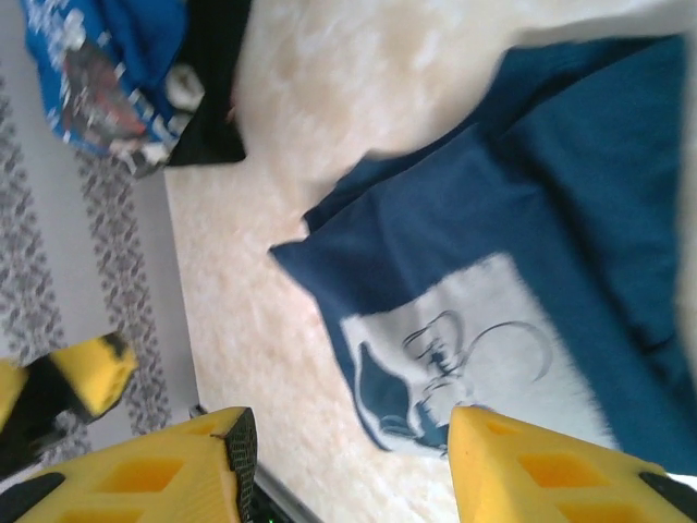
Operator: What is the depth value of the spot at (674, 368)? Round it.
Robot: About 19 cm.
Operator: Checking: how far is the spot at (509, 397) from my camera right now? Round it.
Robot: 22 cm or so.
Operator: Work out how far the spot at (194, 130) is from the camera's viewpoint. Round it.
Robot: I'd estimate 44 cm.
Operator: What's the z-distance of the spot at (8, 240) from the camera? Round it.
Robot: The spot at (8, 240) sits about 59 cm away.
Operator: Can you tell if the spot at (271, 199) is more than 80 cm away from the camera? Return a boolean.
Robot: false
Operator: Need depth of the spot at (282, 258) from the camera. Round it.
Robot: Roughly 33 cm from the viewpoint.
